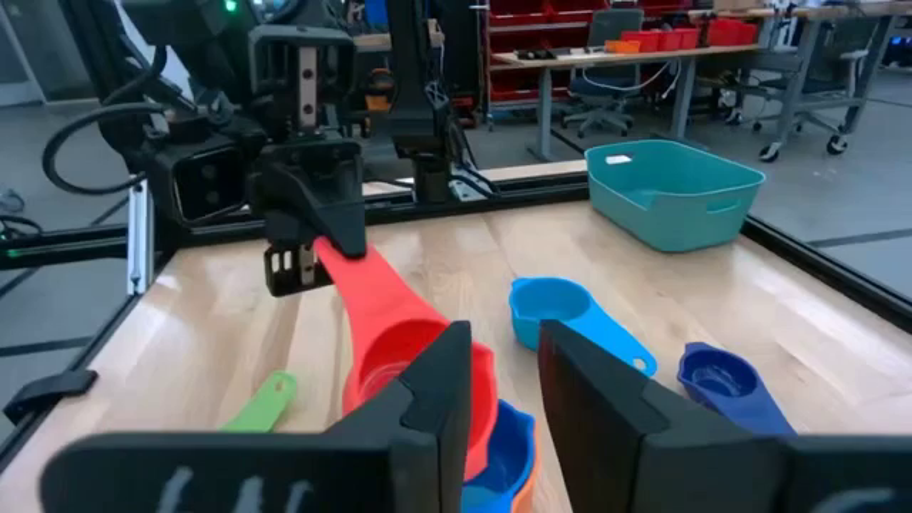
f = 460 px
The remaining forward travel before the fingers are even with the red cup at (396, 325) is 10.0 cm.
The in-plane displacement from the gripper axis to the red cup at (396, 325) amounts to 4.1 cm to the left and 5.2 cm down.
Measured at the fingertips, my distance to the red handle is 12.8 cm.
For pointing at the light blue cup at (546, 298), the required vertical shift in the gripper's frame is down.
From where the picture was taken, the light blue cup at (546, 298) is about 41.3 cm away.
